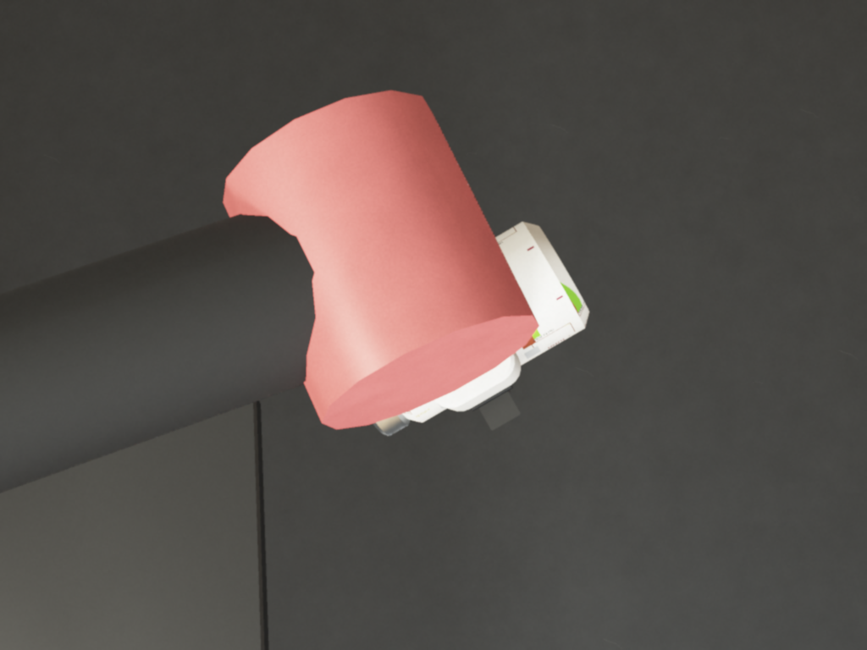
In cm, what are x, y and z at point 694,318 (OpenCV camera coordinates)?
(32.4, -0.8, 171.4)

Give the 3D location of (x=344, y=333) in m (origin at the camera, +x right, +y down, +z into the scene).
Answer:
(-0.029, 0.003, 0.450)

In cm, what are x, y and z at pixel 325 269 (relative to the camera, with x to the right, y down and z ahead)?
(-3.5, -1.8, 45.4)

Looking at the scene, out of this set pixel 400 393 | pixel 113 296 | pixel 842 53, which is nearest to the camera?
pixel 113 296

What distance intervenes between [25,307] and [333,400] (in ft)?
0.342

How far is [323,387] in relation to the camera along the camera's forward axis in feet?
1.507

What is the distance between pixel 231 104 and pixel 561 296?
119.2 centimetres

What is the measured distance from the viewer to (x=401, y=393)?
488mm

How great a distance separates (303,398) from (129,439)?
122.2cm

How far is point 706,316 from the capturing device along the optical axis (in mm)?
1715

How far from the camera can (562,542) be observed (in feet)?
5.357

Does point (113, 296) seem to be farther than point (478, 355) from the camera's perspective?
No

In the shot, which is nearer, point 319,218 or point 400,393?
point 319,218

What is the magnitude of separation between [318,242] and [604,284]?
129.5cm

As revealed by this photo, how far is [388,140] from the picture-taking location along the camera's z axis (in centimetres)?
46.6

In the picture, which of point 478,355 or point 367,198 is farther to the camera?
point 478,355

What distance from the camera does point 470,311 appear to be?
0.448 meters

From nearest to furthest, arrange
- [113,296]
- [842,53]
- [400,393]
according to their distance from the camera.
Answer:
[113,296], [400,393], [842,53]

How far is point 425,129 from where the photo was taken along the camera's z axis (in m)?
0.480

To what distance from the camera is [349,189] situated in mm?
457

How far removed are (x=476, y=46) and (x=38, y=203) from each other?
0.601 meters

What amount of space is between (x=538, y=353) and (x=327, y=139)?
270mm

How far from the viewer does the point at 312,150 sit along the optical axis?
461 mm
